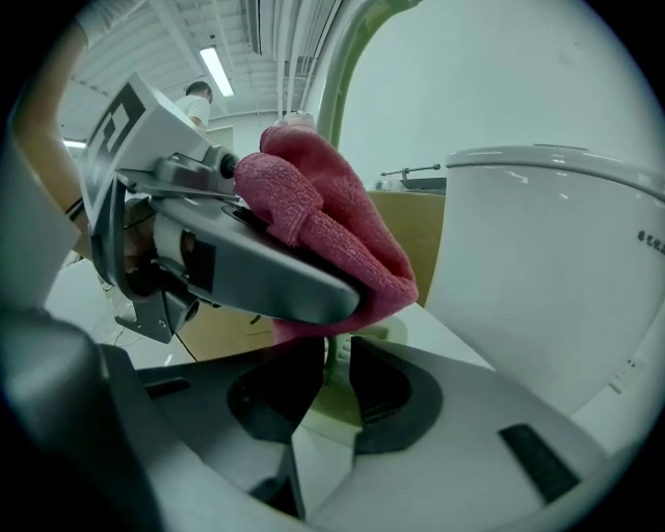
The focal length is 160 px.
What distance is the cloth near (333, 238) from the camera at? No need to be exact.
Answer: 8 cm
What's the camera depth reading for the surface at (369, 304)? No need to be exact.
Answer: 9 cm
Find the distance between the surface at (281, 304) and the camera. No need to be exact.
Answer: 8 cm
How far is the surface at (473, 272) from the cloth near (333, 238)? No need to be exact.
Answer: 27 cm
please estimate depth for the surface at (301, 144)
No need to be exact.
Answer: 8 cm
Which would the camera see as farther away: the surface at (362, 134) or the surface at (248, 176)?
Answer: The surface at (362, 134)
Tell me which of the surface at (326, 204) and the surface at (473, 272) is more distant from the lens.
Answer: The surface at (473, 272)
